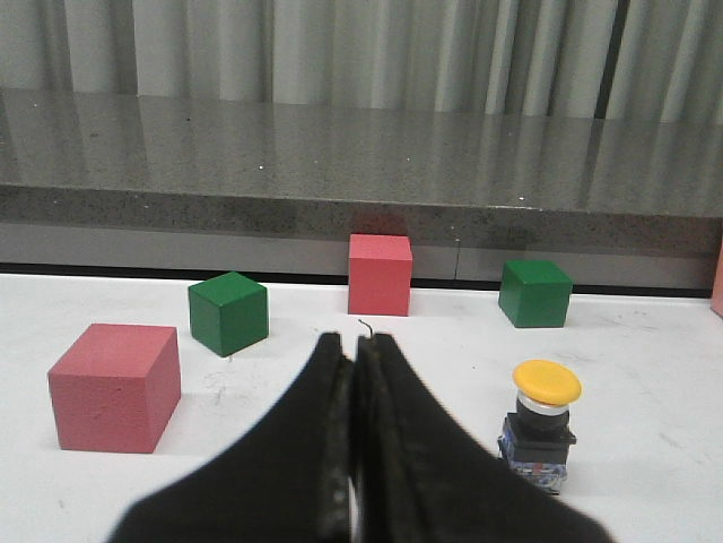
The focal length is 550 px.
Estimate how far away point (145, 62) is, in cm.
110.4
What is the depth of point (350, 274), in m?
0.517
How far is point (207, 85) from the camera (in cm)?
114.9
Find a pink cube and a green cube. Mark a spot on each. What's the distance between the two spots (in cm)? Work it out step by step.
Pink cube: pixel (116, 381), depth ≈ 33.5 cm
Green cube: pixel (227, 304), depth ≈ 44.6 cm
Difference across the image ≈ 5.2 cm
Depth difference = 44.6 − 33.5 = 11.1 cm
Total distance = √(difference across the image² + depth difference²) = √(5.2² + 11.1²) = 12.3 cm
